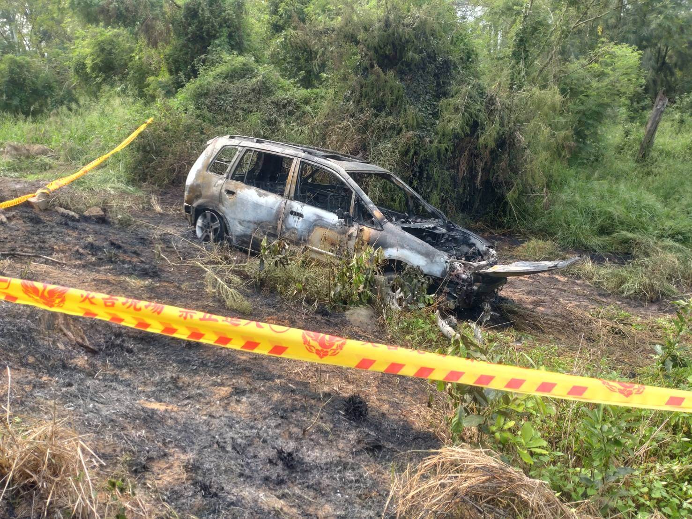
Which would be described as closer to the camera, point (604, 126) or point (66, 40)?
point (604, 126)

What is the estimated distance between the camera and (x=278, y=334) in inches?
124

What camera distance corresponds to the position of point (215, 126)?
12.1 meters

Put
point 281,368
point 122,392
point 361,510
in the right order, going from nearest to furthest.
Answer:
point 361,510 < point 122,392 < point 281,368

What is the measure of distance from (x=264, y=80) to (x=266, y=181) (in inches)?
237

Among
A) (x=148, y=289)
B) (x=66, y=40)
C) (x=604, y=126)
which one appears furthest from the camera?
(x=66, y=40)

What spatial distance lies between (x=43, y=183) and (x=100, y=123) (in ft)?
14.3

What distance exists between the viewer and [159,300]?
16.9ft

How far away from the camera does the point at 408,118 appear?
407 inches

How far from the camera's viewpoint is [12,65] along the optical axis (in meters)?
18.5

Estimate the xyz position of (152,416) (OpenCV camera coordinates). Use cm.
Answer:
(-115, 93, 336)

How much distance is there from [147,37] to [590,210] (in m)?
13.1

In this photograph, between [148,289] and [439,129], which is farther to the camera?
[439,129]

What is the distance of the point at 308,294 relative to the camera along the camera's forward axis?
559 cm

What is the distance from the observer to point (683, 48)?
16.9m

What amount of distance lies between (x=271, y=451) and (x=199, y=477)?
0.48 m

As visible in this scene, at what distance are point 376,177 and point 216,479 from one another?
5.85 metres

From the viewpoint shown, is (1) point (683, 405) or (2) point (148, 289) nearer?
(1) point (683, 405)

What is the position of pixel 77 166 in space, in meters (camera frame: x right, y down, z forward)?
(-5.69, -1.96, 11.91)

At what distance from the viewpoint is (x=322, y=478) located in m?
3.10

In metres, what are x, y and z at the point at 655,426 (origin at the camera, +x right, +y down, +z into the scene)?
(1.99, 1.07, 3.62)

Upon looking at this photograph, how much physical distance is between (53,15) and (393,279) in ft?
82.4

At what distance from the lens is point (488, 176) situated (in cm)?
1088
